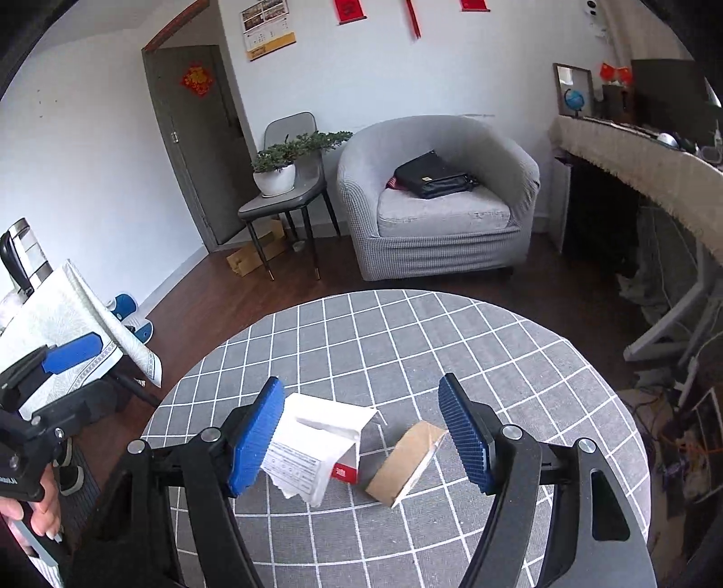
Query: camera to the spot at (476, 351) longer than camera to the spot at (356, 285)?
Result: no
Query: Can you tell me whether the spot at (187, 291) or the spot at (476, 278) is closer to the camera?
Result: the spot at (476, 278)
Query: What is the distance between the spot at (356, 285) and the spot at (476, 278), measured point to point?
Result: 1.8 feet
